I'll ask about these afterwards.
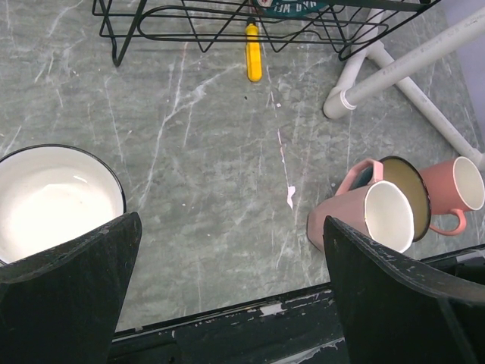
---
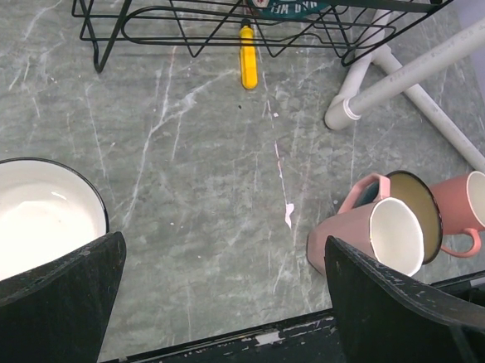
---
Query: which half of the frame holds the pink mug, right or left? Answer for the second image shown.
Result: right
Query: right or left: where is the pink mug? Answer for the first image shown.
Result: right
